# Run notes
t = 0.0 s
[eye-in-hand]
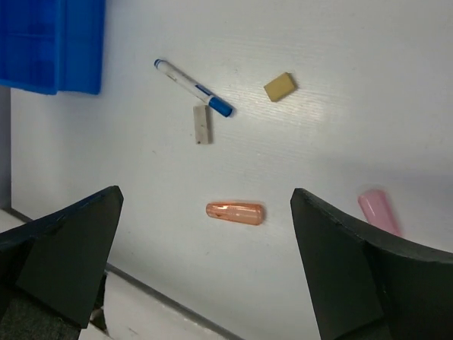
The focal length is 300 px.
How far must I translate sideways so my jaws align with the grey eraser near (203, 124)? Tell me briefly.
1.4 cm to the left, approximately.
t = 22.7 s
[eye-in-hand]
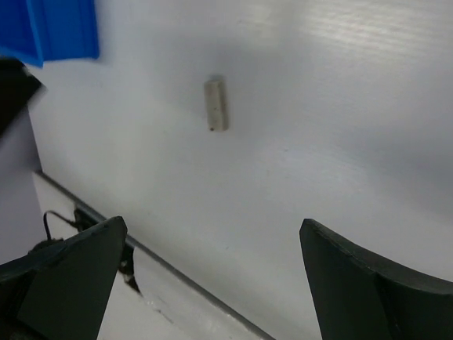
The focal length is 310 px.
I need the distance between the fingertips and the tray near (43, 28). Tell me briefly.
36.8 cm away.
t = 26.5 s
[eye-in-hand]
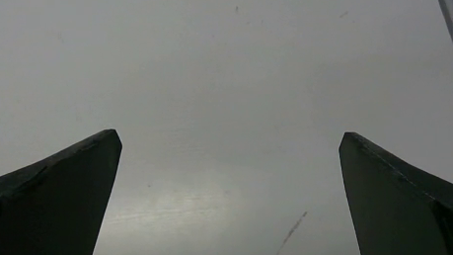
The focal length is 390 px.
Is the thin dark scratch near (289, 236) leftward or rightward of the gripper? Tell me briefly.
Hmm, right.
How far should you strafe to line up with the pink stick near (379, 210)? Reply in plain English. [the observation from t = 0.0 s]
Roughly 18.1 cm to the right for the pink stick near (379, 210).
